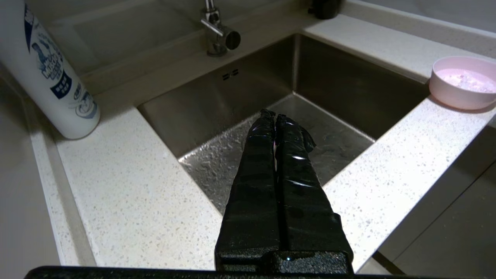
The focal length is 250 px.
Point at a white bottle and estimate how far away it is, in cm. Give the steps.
Location: (47, 73)
Opposite edges: (20, 84), (63, 54)
Apparent span = √((63 − 20)² + (84 − 54)²) = 52 px
True span ≈ 7.7 cm
Depth = focal length × true span / apparent span = 250 × 7.7 / 52 = 37.0 cm
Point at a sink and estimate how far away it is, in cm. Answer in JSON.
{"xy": [217, 93], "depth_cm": 64.1}
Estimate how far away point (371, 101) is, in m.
0.636
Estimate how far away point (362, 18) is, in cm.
70.3
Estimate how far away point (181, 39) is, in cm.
61.5
